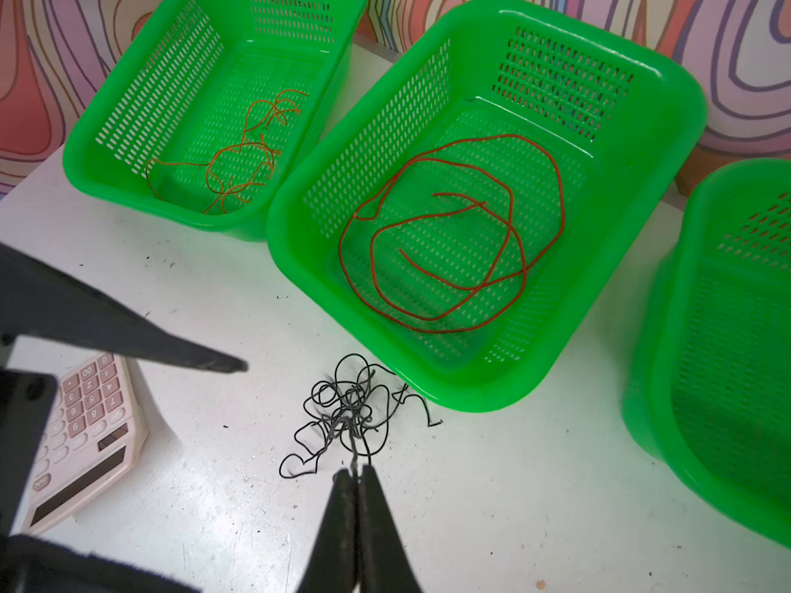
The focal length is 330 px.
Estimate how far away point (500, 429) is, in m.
0.319
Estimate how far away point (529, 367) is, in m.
0.244
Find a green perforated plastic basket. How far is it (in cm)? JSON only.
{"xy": [733, 402], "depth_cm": 30.2}
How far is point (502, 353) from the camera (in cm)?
30.2
